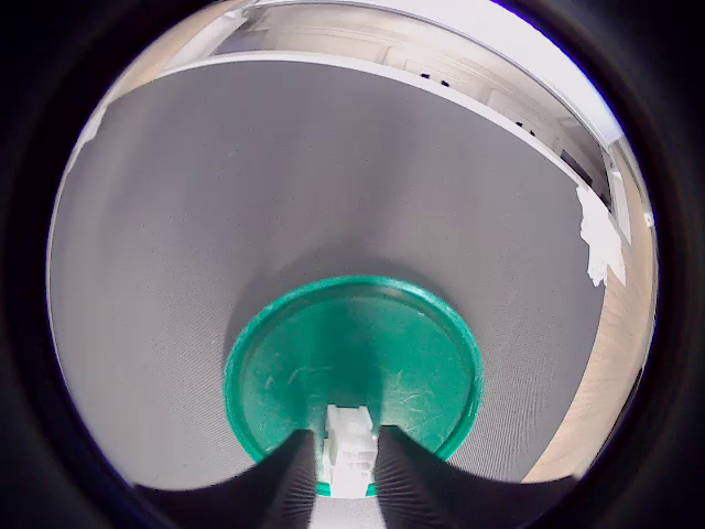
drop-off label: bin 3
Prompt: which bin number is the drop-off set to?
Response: The drop-off is set to bin 3.

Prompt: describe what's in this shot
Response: A fisheye wrist view shows dark gripper fingers around a small white object over a round green dish on a grey surface.

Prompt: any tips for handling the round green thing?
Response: Grip it by its raised rim and keep it level so anything on it doesn't slide off.

Prompt: Which is nearer to the camera, would you say: the point at (205, 374) or the point at (349, 450)?
Response: The point at (349, 450)

Prompt: dist the point at (349, 450) to the point at (483, 270)?
Response: 2.8 inches

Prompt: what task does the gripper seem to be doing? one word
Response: Pick-and-place

